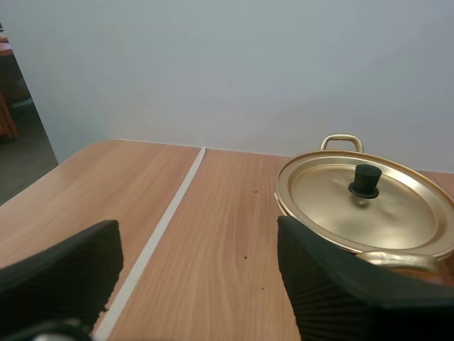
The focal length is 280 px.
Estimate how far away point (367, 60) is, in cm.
39.4
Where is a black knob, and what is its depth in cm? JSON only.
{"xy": [367, 174], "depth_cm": 25.3}
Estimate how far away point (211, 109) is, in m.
0.476
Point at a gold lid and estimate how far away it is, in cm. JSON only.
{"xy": [408, 219], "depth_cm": 24.4}
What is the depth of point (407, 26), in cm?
36.5
